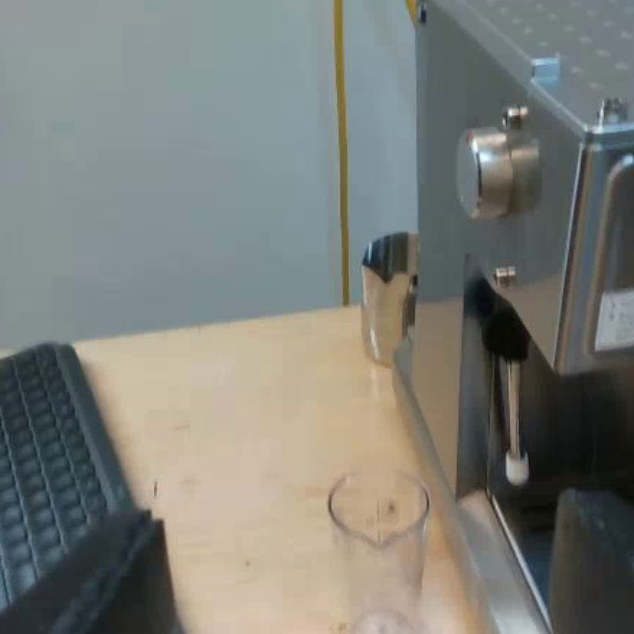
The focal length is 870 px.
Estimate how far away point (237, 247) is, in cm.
109.4
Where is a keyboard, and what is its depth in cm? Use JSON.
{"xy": [12, 467], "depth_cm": 63.3}
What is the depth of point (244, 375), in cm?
73.2
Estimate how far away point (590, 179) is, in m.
0.293
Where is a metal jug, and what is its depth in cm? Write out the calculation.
Position in the image: (386, 294)
Edge pixels: (390, 234), (390, 366)
Span in pixels = 366 - 234 = 132 px
Real span ≈ 10.9 cm
Depth = focal length · real span / span in pixels = 870 · 10.9 / 132 = 71.8 cm
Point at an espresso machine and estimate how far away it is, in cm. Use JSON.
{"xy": [617, 188], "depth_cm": 29.2}
